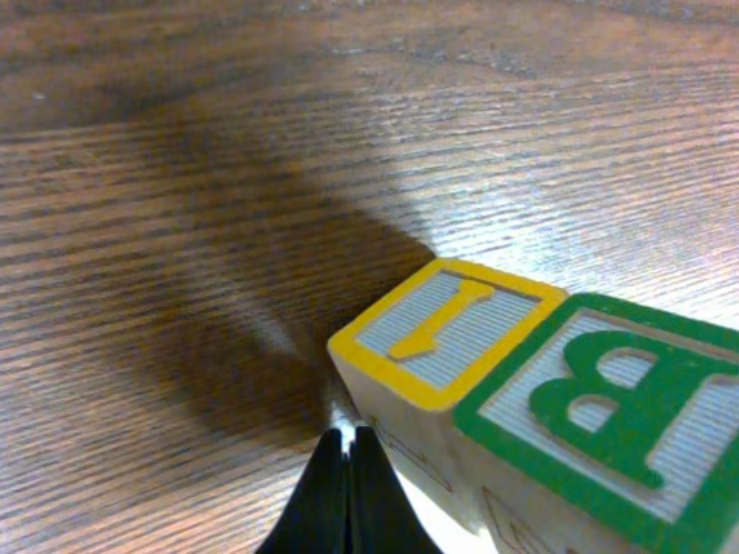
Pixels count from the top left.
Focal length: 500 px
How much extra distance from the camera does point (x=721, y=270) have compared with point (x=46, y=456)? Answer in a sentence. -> It's 3.0 inches deeper.
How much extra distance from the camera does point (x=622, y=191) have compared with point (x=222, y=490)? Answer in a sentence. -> It's 1.1 inches deeper.
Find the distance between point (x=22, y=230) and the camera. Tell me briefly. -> Looks like 2.6 inches.
